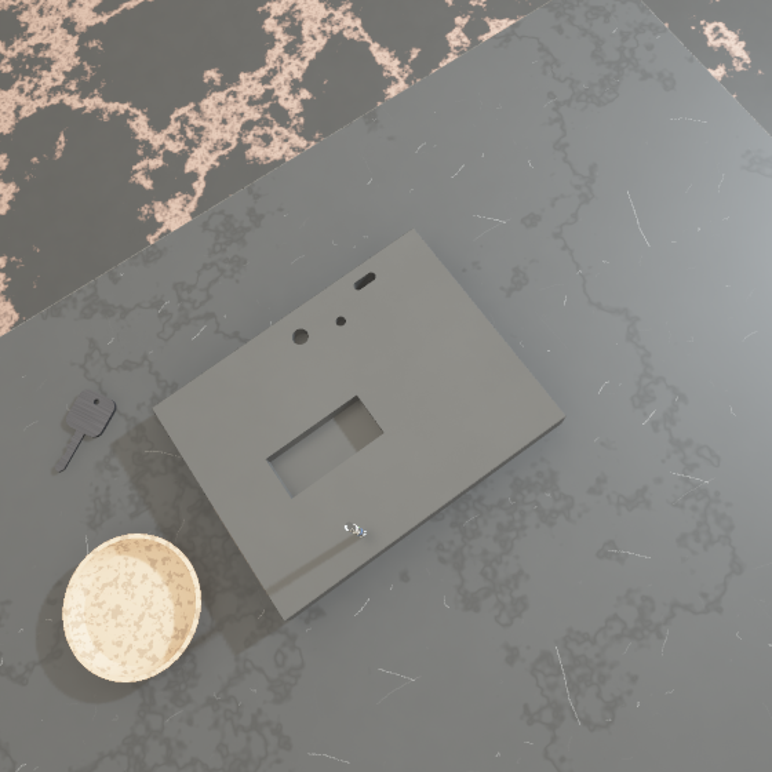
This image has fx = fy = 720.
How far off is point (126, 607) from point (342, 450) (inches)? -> 6 inches.
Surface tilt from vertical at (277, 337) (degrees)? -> 90 degrees.
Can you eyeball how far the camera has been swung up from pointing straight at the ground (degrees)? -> 16 degrees.
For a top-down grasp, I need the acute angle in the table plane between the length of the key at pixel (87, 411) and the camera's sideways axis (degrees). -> 64 degrees.
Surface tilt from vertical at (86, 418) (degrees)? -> 90 degrees.
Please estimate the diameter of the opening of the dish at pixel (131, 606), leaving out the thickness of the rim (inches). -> 3 inches.
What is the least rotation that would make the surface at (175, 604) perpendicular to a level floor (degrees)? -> 90 degrees.
